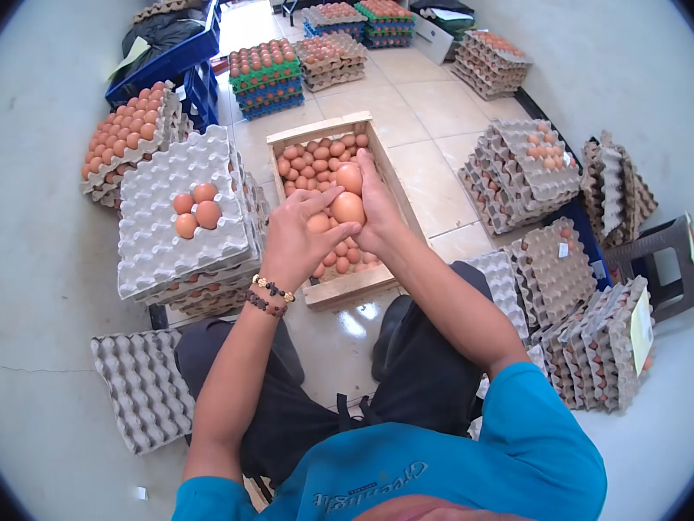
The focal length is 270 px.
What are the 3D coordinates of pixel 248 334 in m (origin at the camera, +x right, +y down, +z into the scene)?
(-0.107, 0.080, 0.268)

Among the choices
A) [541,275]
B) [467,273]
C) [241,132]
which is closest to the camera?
[467,273]

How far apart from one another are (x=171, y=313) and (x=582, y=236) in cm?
155.0

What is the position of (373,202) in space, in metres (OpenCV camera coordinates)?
(0.033, -0.070, 0.318)

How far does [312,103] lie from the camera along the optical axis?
1063 mm

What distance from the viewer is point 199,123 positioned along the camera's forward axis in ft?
2.389

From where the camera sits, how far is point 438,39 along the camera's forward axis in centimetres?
107.9

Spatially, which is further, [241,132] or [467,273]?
[241,132]

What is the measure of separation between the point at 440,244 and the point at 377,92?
819 millimetres

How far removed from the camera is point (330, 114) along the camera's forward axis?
1051mm

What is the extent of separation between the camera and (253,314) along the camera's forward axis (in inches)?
10.70

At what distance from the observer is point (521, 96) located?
1132mm

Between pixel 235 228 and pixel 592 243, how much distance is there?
113.9cm

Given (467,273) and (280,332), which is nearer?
(467,273)

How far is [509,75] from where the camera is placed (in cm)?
98.3

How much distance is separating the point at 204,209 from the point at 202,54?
675 mm

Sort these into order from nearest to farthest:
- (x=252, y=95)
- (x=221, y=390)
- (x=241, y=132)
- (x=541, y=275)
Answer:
(x=221, y=390)
(x=541, y=275)
(x=252, y=95)
(x=241, y=132)

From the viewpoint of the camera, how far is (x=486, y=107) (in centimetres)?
113.5

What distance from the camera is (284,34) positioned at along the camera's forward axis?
1321 mm

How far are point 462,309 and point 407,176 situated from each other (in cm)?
78.2

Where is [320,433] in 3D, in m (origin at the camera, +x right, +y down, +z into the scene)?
(-0.046, 0.307, 0.399)

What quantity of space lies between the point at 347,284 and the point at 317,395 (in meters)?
0.394
